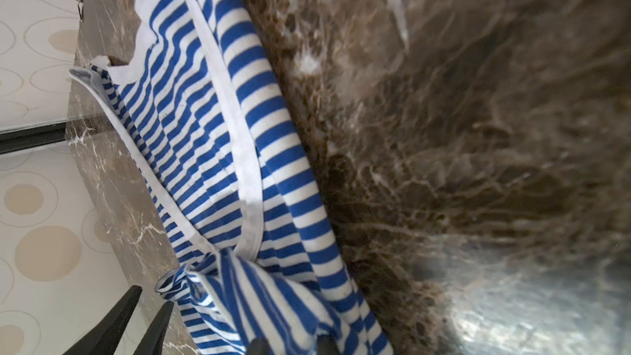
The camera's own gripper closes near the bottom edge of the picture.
Q1. Which way should the end effector shift to line up with the striped cloth at pixel x=194, y=107, left or right?
(A) left
(B) right
A1. (A) left

Q2. What's the camera depth reading for the striped cloth at pixel x=194, y=107?
(A) 0.325 metres
(B) 0.160 metres
A2. (B) 0.160 metres

Q3. In the wrist camera image, does the gripper need to move up or down to point straight at the striped cloth at pixel x=194, y=107?
(A) up
(B) down
A3. (A) up

